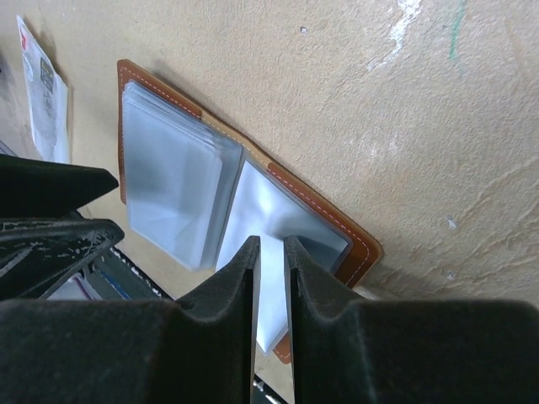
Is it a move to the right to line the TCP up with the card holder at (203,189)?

No

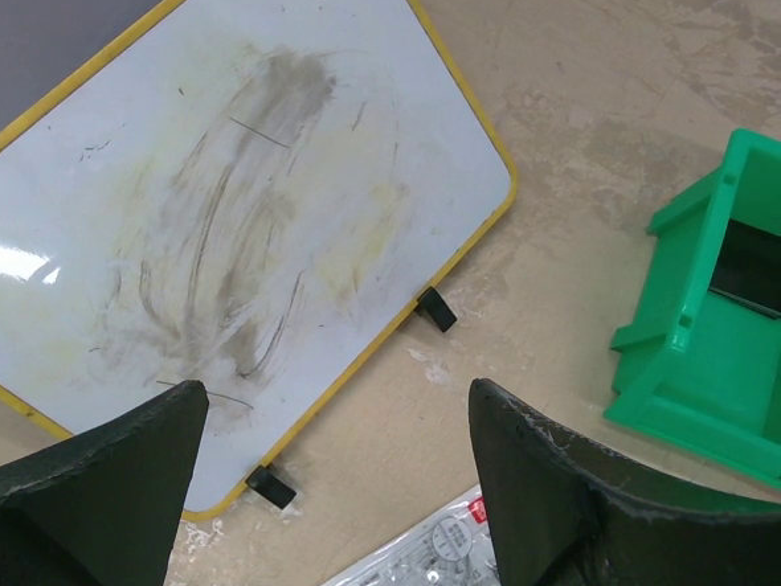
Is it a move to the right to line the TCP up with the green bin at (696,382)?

Yes

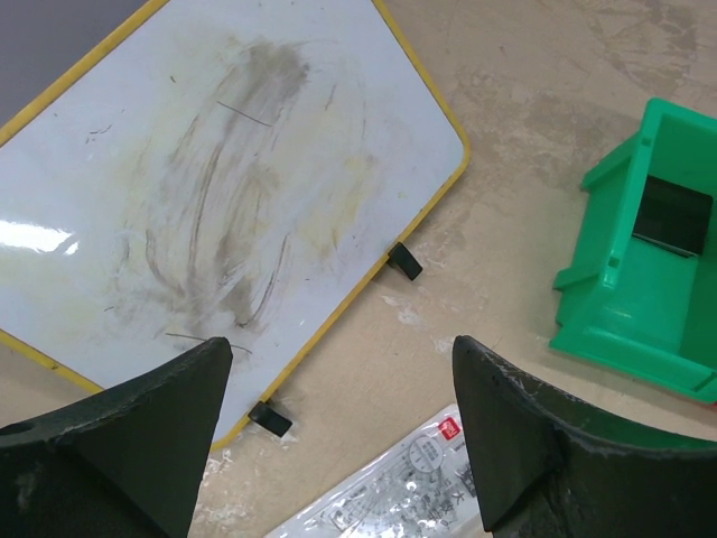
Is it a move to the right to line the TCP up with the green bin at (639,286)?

Yes

